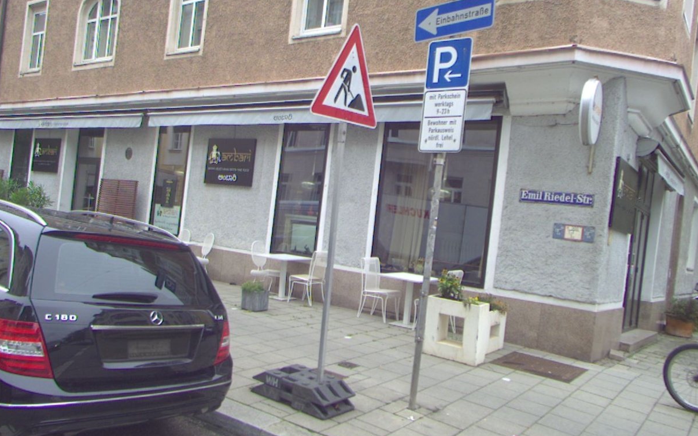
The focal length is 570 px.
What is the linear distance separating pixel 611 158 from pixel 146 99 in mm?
10080

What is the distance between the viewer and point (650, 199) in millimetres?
11345

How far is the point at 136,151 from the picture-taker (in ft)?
44.5

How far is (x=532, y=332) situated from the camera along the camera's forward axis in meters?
7.93

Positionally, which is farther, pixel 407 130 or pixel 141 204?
pixel 141 204

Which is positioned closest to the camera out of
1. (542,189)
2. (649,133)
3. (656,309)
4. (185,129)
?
(542,189)

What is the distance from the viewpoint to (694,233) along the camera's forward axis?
1720 cm

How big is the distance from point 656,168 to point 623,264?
2.19 metres

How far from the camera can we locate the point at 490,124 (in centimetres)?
913

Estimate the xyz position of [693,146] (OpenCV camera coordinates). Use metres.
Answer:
(8.31, -1.66, 13.96)

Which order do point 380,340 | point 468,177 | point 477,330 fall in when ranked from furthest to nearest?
point 468,177
point 380,340
point 477,330

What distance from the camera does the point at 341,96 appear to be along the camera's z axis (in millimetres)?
4452

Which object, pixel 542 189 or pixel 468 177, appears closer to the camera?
pixel 542 189

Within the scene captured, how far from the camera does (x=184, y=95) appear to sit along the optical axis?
489 inches

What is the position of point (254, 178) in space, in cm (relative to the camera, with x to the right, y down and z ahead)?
(-187, -74, 1126)

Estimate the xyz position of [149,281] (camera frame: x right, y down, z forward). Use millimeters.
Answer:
(-1533, 475, 4342)

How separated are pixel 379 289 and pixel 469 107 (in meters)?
4.66

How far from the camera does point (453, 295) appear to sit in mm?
6954

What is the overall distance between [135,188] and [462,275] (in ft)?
28.0

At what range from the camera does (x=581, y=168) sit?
304 inches

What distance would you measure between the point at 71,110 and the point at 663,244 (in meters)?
14.7

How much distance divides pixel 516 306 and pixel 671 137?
5065mm

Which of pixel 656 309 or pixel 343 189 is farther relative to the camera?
pixel 656 309
